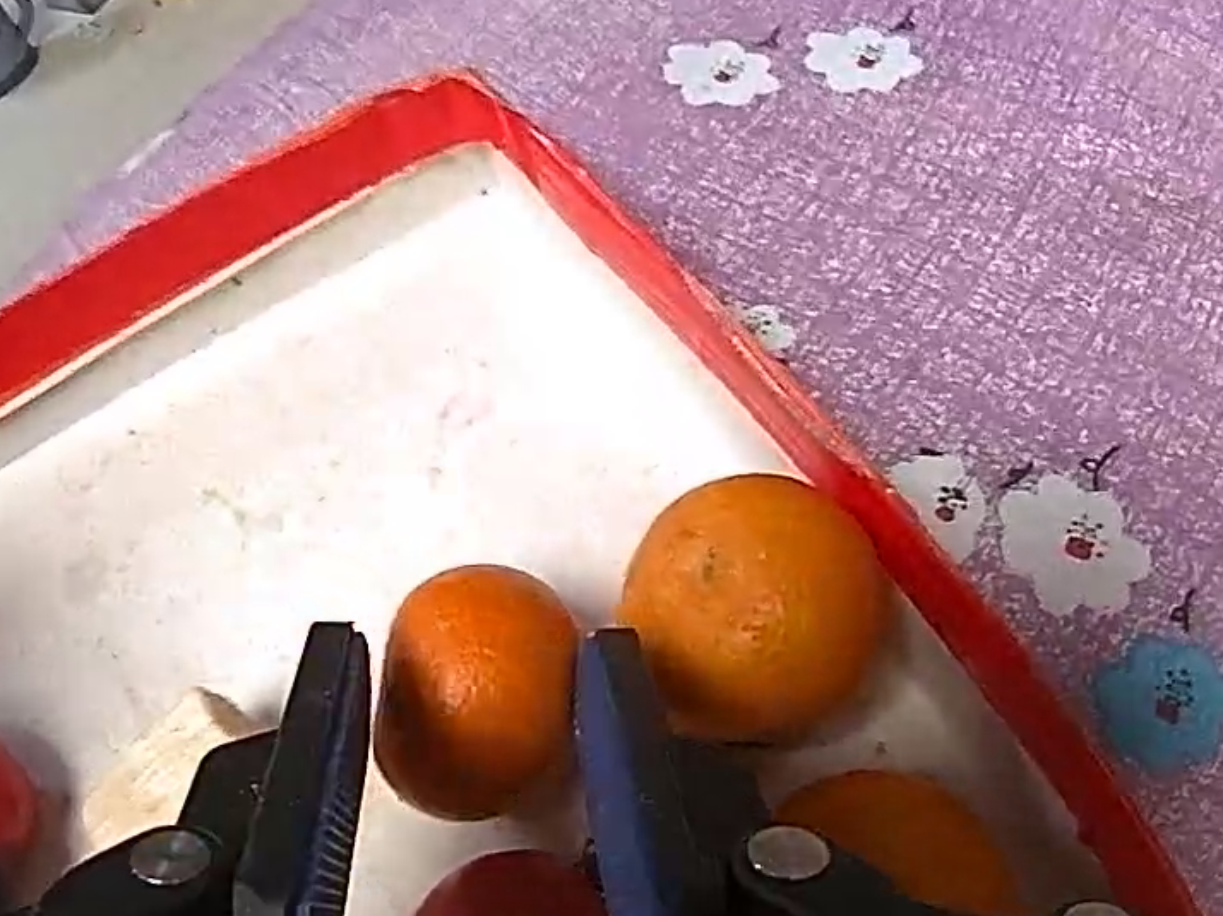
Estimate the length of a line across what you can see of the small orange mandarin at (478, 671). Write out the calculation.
Actual span ≈ 3.3 cm
Opposite edges: (463, 820), (490, 565)
Span in pixels = √((490 - 463)² + (820 - 565)²) = 256 px
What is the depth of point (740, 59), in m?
0.224
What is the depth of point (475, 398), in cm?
18.6
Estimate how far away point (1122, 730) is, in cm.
12.5
